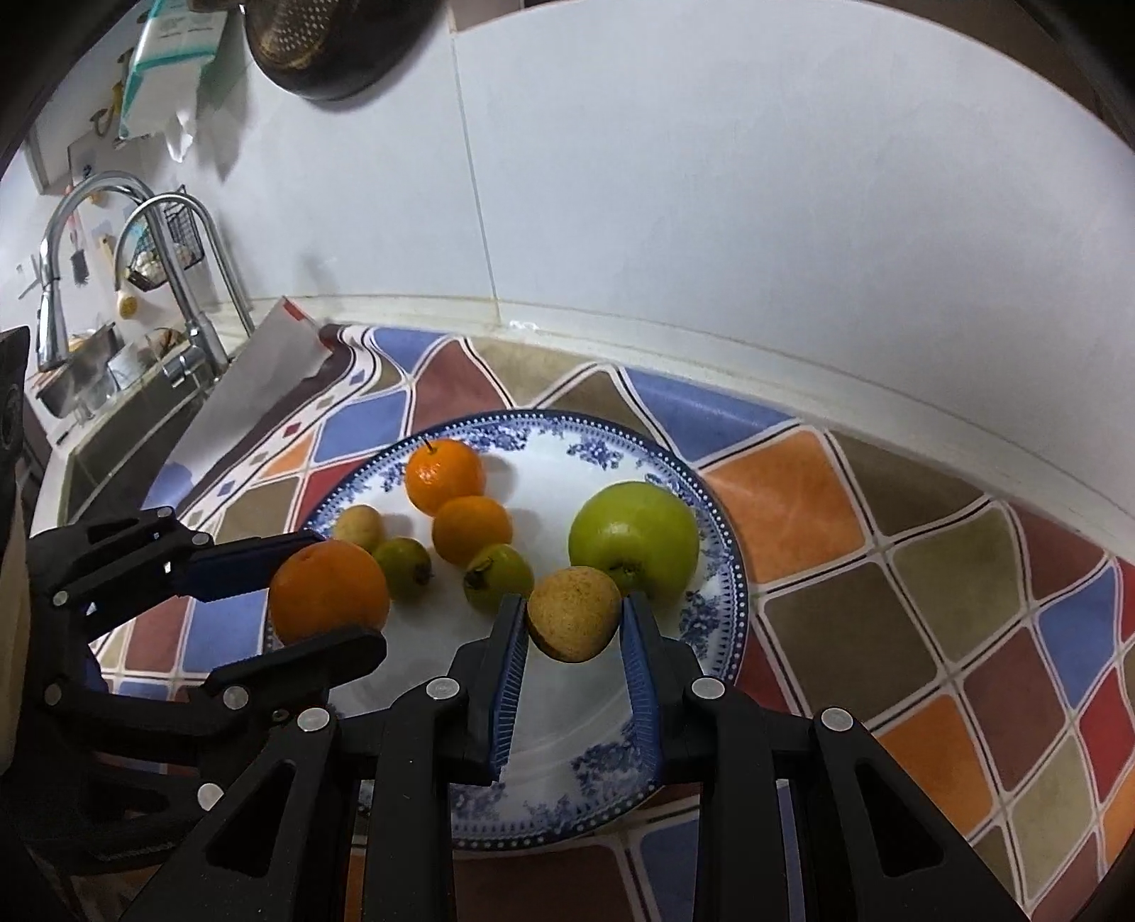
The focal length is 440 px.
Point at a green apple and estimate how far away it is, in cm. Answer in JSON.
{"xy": [636, 532], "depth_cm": 14.7}
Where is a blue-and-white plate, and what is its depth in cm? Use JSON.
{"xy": [573, 773], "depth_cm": 12.2}
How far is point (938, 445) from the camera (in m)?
0.159
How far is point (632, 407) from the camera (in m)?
0.223
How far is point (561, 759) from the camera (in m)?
0.127
